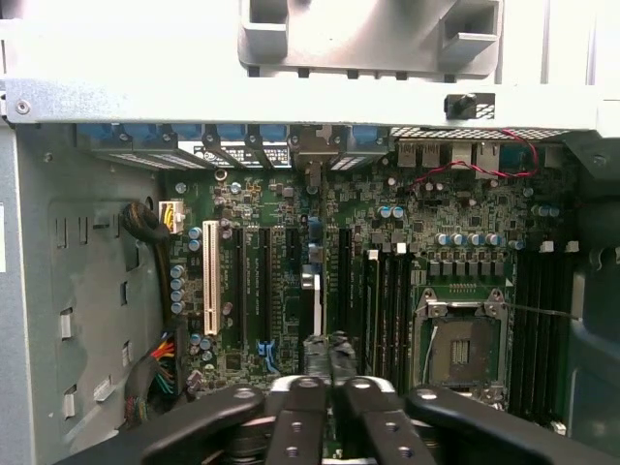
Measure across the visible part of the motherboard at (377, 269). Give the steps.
Physical size ~ 27.4 cm
Edge pixels: (171, 260), (516, 276)
Size in the image = sqrt((516 - 171)**2 + (276 - 260)**2) = 345 px
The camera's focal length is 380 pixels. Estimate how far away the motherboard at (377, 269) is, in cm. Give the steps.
Distance = focal length * physical size / size in the image = 380 * 27.4 / 345 = 30.2 cm
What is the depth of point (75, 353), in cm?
18.5
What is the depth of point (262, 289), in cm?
29.9
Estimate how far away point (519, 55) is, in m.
0.309
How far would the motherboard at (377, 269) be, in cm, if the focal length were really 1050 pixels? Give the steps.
Distance = focal length * physical size / size in the image = 1050 * 27.4 / 345 = 83.4 cm
